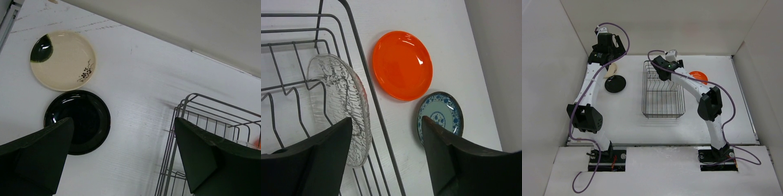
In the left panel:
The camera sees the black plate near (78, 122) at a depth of 40.0 centimetres.
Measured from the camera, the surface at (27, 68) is 40.1 centimetres away.
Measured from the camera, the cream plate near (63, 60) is 42.0 centimetres away.
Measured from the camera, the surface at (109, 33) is 46.2 centimetres away.
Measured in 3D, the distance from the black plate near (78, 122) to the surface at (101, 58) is 17.4 centimetres.
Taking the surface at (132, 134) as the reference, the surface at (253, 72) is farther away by 12.0 centimetres.
